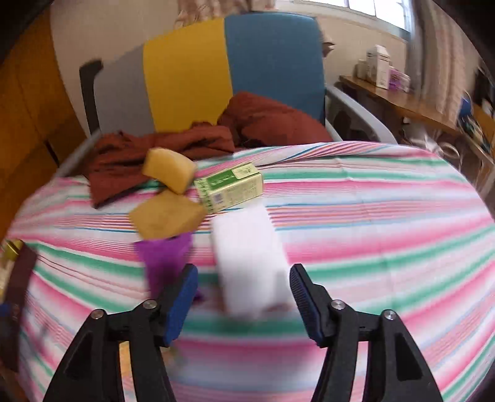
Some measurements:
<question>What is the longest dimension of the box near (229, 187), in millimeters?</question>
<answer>roughly 72 millimeters</answer>
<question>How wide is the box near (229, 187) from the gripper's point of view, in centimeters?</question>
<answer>roughly 4.2 centimeters</answer>
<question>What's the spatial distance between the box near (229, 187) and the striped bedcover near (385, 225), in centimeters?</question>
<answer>roughly 18.7 centimeters</answer>
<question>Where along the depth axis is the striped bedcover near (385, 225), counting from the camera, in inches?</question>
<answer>roughly 6.9 inches</answer>
